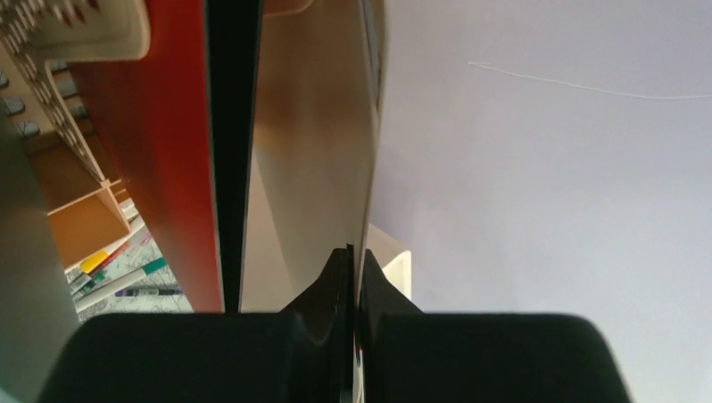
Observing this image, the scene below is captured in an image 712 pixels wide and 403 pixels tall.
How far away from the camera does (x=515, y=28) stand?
0.39 metres

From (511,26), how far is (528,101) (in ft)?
0.26

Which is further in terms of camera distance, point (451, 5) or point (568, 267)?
point (568, 267)

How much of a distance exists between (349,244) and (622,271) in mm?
420

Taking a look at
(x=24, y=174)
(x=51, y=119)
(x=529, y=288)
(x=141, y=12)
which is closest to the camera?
(x=141, y=12)

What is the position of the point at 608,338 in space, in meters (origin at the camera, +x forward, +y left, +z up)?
(0.472, -0.318, -0.172)

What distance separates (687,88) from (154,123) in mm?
408

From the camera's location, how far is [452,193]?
534 millimetres

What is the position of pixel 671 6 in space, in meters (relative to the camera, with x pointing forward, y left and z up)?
(0.307, -0.258, 0.159)

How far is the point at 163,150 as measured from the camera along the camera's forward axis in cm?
16.8

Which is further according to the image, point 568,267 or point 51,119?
point 568,267

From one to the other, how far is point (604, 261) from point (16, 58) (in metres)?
0.59

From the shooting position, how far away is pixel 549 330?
3.3 cm

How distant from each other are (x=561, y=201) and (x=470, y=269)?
0.603 ft

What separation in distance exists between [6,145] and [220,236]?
0.24 meters

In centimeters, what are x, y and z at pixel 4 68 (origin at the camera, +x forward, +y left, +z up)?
(30.9, 28.1, 10.7)

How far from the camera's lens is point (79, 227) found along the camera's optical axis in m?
0.37

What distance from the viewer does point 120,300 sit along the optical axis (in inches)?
20.39

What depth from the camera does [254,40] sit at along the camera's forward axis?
0.11 meters

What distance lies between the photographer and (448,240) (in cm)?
57.8

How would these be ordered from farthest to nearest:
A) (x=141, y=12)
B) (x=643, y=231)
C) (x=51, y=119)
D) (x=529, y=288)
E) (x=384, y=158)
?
1. (x=384, y=158)
2. (x=529, y=288)
3. (x=643, y=231)
4. (x=51, y=119)
5. (x=141, y=12)

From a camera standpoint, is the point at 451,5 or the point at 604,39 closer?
the point at 604,39

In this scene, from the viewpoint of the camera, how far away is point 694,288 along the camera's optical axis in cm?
38.5
